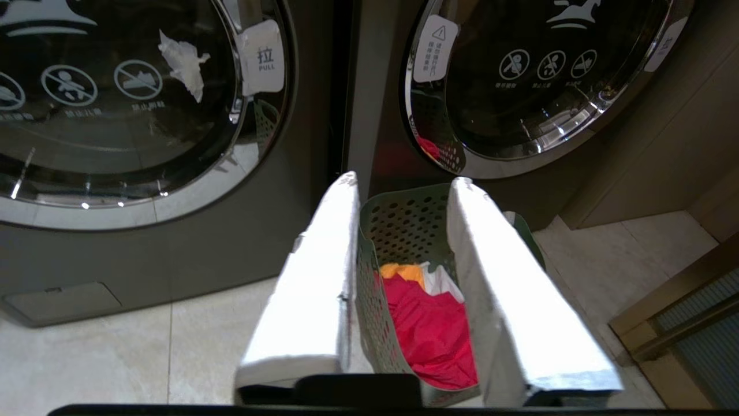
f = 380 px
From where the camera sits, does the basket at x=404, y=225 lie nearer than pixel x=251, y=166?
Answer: no
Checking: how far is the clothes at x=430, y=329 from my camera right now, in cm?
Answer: The camera is 74 cm from the clothes at x=430, y=329.
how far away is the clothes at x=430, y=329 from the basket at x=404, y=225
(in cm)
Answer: Around 23 cm, point to point.
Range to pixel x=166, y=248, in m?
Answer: 0.71 m.
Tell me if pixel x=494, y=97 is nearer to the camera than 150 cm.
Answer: yes
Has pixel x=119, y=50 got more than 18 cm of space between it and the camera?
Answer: yes
